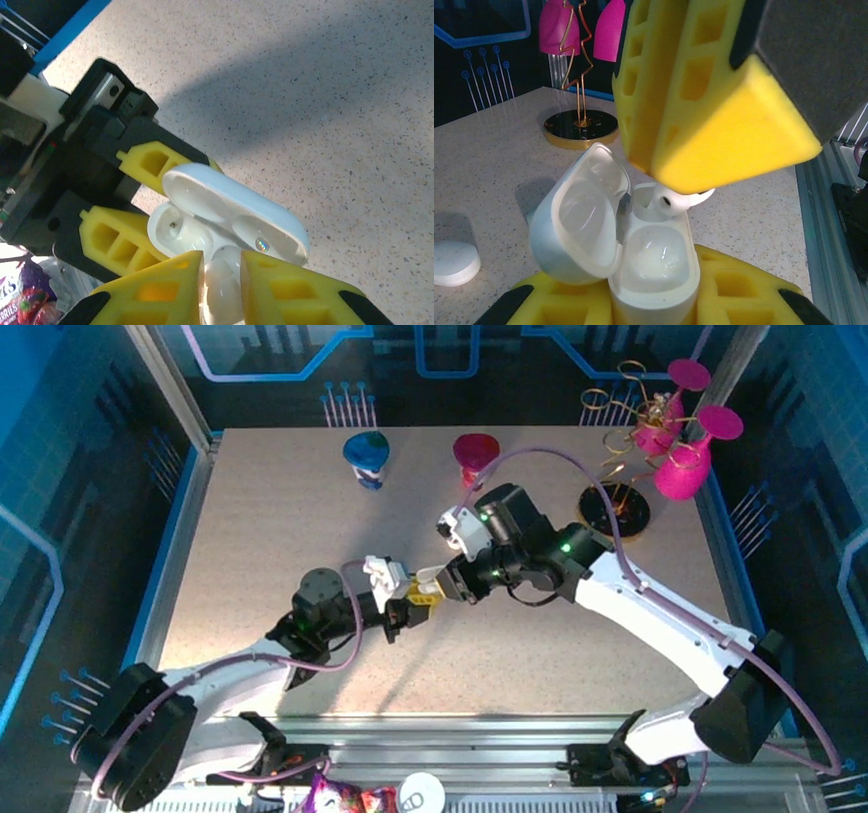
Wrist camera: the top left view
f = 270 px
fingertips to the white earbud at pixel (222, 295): 0.4 inches.
